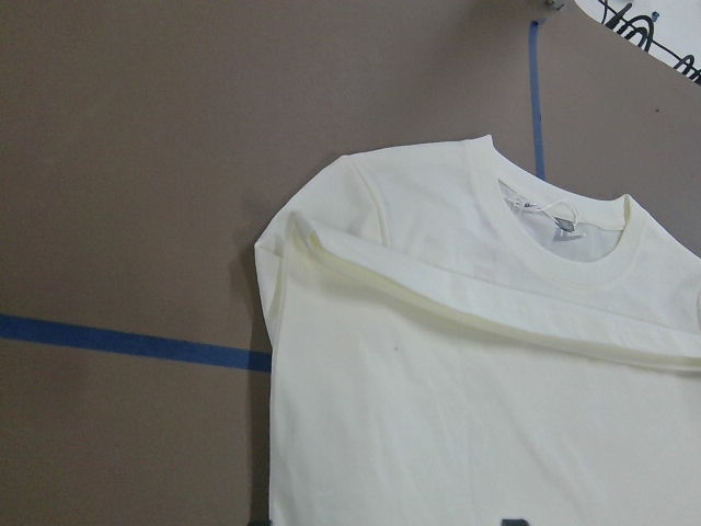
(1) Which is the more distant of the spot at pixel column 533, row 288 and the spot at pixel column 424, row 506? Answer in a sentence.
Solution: The spot at pixel column 533, row 288 is further.
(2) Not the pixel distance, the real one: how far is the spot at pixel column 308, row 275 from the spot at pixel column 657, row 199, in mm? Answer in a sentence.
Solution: That's roughly 391 millimetres.
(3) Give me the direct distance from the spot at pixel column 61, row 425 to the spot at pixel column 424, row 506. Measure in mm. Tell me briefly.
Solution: About 189 millimetres apart.
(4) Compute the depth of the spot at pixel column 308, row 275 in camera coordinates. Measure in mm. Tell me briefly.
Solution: 290 millimetres.
